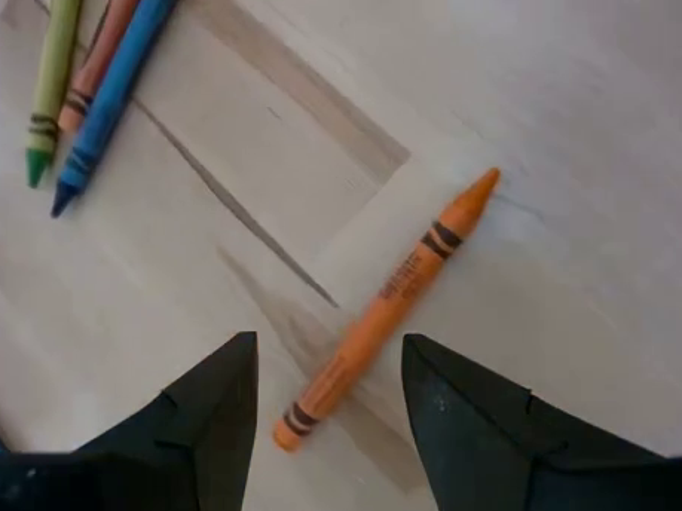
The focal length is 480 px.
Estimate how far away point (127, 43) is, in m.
0.153
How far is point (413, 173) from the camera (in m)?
0.128
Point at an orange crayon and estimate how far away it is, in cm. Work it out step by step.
Position in the image: (388, 309)
Endpoints: (283, 448), (494, 168)
Apparent size = √((494 − 283)² + (448 − 168)²) = 351 px
Real size ≈ 9.2 cm
Depth = focal length × real size / apparent size = 480 × 9.2 / 351 = 12.6 cm
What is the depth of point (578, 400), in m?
0.113
